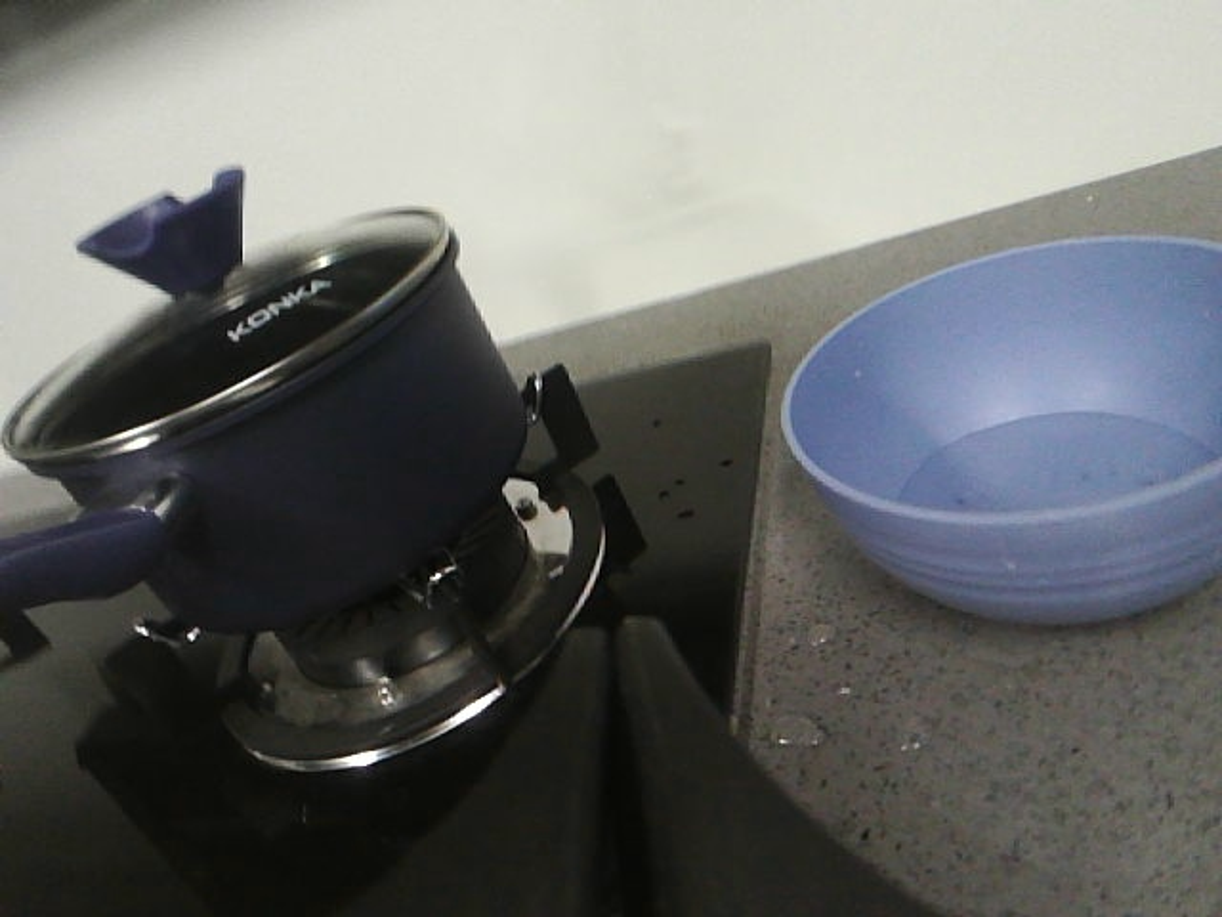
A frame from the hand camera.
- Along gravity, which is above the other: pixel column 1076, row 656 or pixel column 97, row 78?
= pixel column 97, row 78
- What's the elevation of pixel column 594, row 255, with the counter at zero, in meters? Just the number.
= 0.039
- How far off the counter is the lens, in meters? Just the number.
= 0.235
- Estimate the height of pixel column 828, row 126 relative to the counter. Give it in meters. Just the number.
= 0.071
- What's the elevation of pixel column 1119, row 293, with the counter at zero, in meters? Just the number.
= 0.056
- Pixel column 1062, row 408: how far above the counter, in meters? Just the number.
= 0.015
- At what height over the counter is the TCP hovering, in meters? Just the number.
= 0.152
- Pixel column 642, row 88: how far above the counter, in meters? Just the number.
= 0.126
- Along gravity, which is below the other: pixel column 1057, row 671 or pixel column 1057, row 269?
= pixel column 1057, row 671
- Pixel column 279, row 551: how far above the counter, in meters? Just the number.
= 0.097
